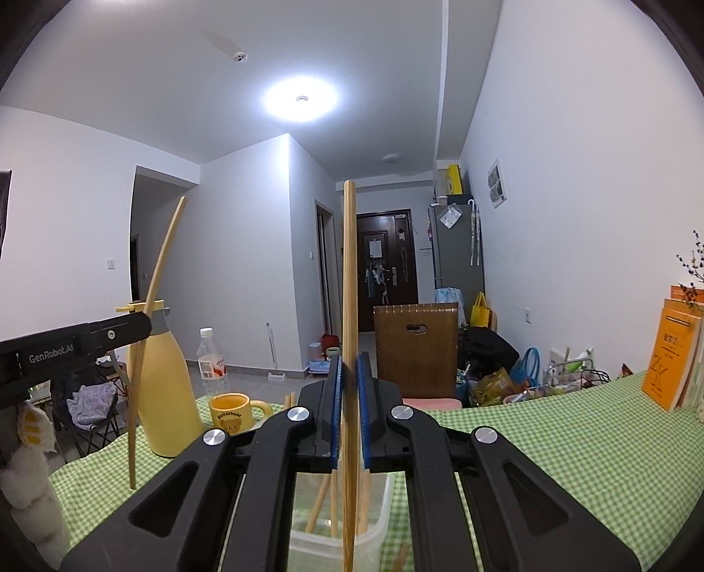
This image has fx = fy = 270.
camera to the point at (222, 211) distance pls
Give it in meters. approx. 2.895 meters
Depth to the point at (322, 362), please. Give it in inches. approx. 114.9 inches
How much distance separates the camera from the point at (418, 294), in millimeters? approx. 4642 millimeters
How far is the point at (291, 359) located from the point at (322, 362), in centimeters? approx. 34.7 centimeters
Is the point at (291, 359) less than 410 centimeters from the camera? yes
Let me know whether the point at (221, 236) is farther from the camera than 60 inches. yes
